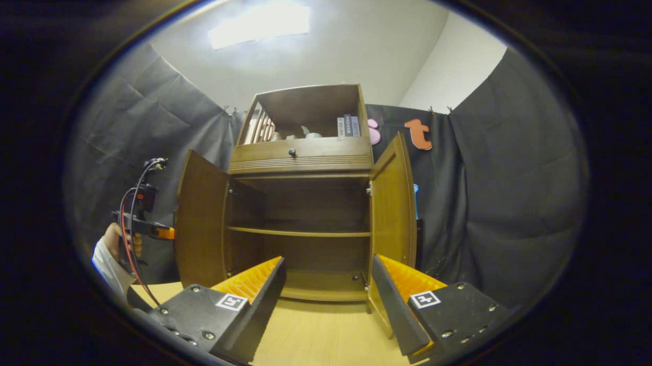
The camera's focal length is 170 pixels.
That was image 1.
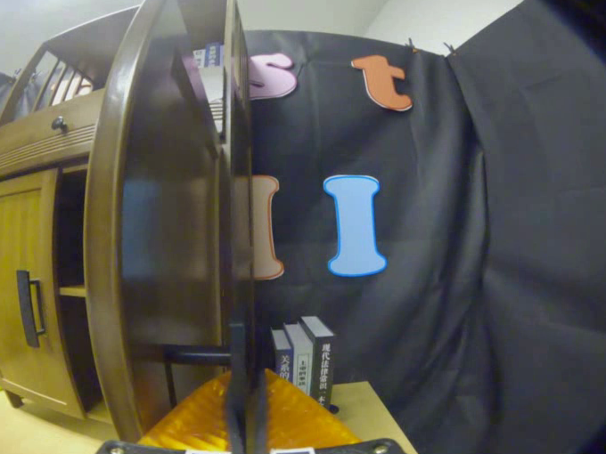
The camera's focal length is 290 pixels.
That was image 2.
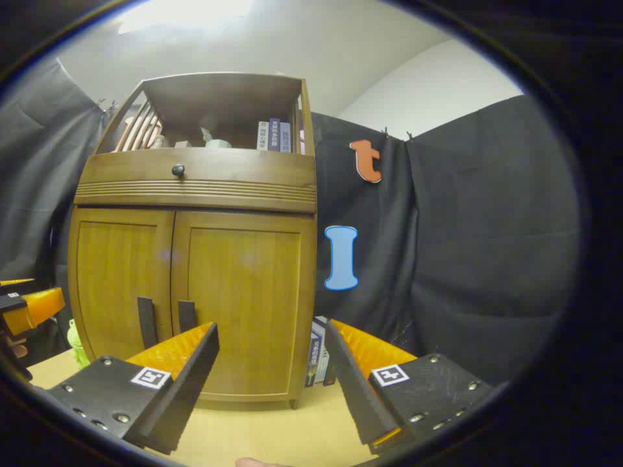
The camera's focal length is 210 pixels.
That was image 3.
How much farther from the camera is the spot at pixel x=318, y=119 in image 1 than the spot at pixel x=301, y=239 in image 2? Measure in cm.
28.2cm.

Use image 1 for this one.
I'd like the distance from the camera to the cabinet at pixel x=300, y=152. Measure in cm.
About 57.4cm.

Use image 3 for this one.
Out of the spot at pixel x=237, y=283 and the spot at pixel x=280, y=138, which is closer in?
The spot at pixel x=237, y=283.

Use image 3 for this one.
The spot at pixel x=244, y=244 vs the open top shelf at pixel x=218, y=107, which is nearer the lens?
The spot at pixel x=244, y=244.

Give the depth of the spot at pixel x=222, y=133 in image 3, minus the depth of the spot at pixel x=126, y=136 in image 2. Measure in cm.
66.6cm.

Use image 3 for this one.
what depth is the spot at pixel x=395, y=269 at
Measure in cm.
About 94.7cm.

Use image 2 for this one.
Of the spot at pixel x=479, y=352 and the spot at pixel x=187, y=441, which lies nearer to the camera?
The spot at pixel x=187, y=441.

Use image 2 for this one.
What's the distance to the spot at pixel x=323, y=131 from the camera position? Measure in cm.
About 77.0cm.

